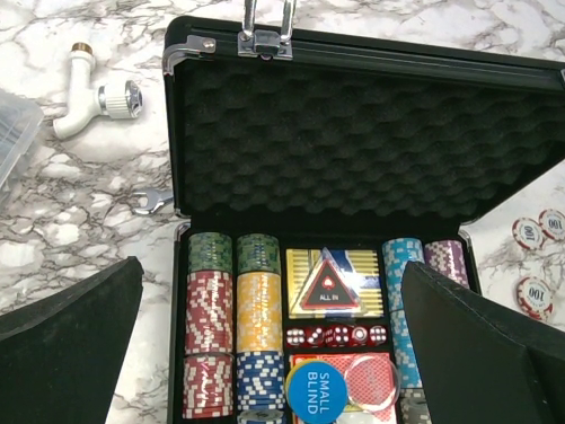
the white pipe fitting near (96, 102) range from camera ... 44.8 centimeters
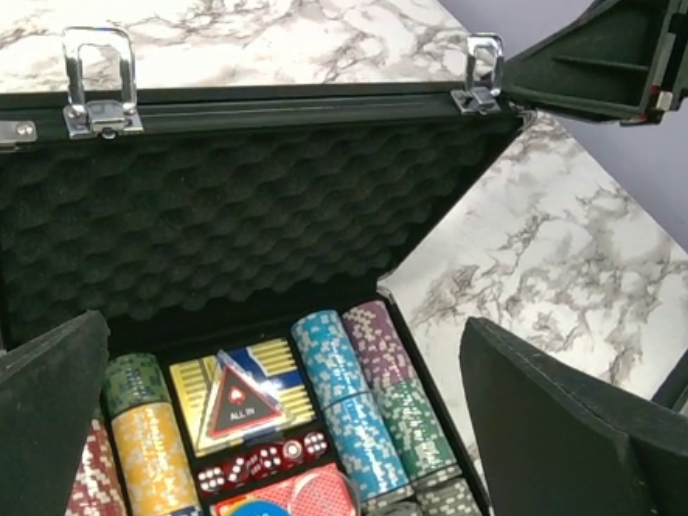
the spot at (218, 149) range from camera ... 28.3 centimeters
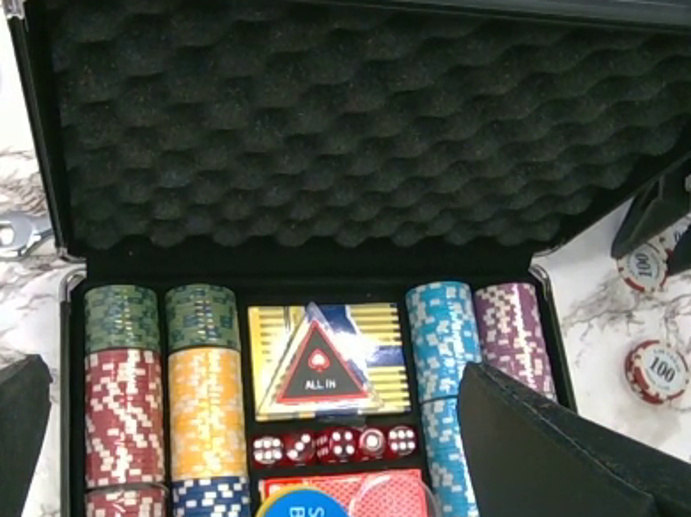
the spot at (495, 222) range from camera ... 41.8 centimeters
